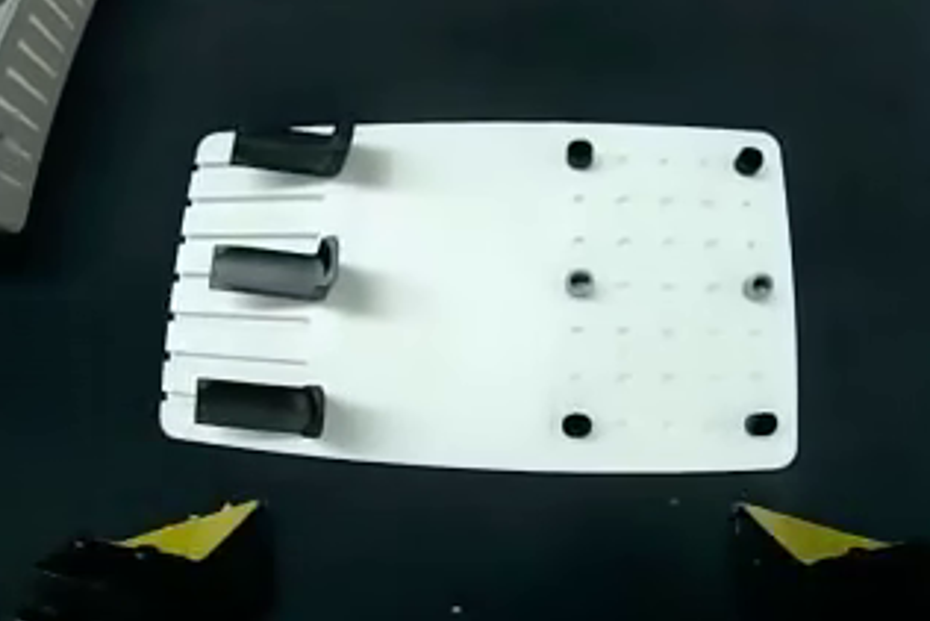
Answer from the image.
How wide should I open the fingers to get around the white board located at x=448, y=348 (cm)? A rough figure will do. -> Roughly 16cm
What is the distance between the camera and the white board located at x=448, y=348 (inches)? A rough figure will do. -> Roughly 11in
